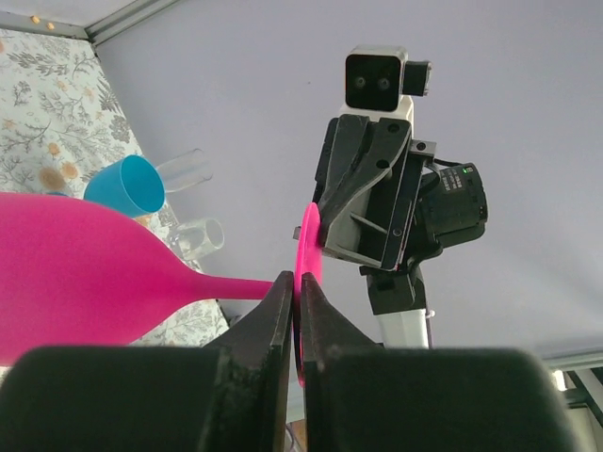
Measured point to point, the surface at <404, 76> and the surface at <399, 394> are 27.4cm apart.
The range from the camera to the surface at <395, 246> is 24.5cm.
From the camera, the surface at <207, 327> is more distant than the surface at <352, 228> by 62.0cm.
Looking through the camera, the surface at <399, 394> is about 3.2cm away.
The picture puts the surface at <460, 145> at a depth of 72.9cm.
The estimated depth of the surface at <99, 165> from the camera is 66.5cm.
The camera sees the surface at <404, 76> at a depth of 26.6cm.
